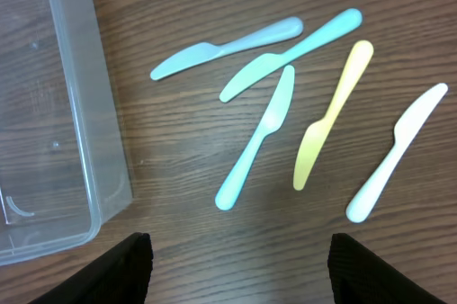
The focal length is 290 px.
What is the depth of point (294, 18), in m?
0.313
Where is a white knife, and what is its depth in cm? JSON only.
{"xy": [414, 117], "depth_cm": 30.6}
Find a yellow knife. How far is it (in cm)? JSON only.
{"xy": [362, 50], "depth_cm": 30.7}
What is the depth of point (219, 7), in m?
0.324
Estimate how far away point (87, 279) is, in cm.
6.3
